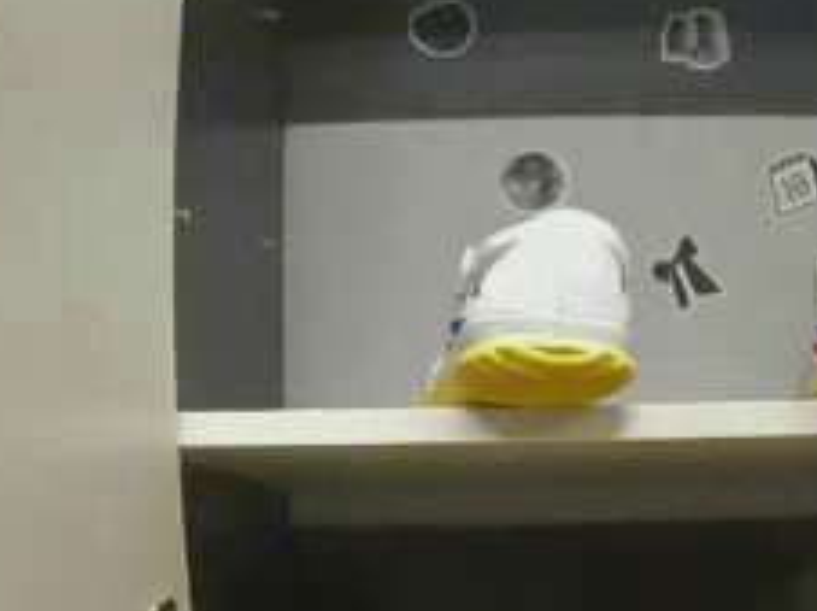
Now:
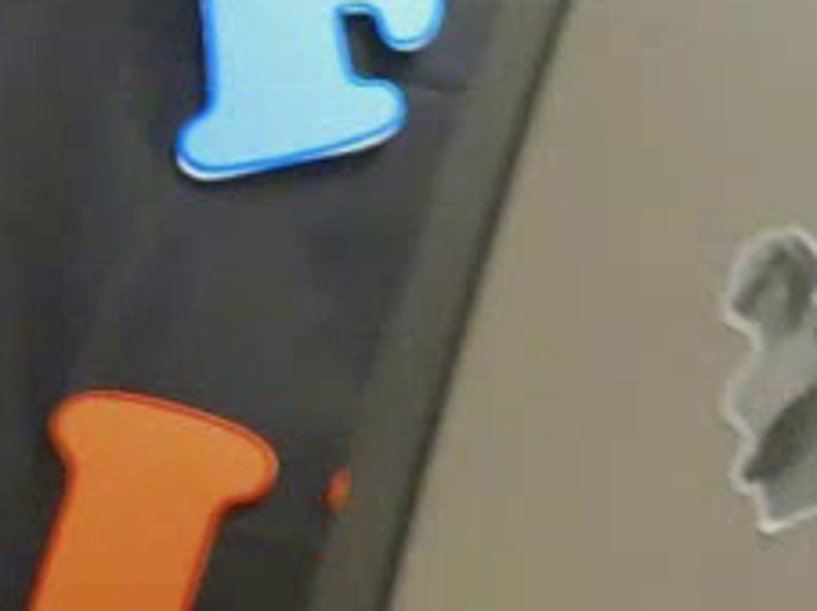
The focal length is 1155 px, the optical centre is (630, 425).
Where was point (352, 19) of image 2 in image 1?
out of view
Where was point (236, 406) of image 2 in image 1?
hidden
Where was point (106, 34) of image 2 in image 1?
out of view
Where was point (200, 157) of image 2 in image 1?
out of view
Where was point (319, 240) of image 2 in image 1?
out of view
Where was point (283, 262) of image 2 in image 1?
out of view
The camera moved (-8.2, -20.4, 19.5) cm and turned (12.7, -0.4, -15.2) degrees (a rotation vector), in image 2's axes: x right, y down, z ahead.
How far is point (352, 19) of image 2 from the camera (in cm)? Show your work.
Same point in image 1: out of view, so can't triangulate
Depth by eye ≈ 75.2 cm
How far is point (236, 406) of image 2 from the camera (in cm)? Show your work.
Same point in image 1: hidden, so can't triangulate
Depth by eye ≈ 69.7 cm
